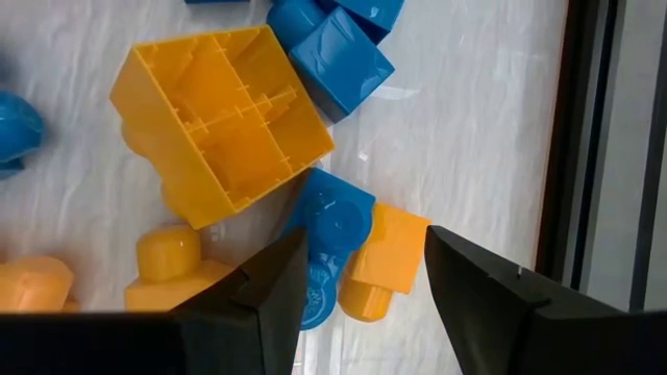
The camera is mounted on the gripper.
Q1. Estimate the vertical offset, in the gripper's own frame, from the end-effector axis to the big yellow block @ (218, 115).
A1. 3.6 cm up

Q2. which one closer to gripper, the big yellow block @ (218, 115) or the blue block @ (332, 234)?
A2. blue block

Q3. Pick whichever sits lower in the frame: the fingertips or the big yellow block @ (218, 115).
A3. the fingertips

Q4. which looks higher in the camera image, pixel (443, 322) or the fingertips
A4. the fingertips

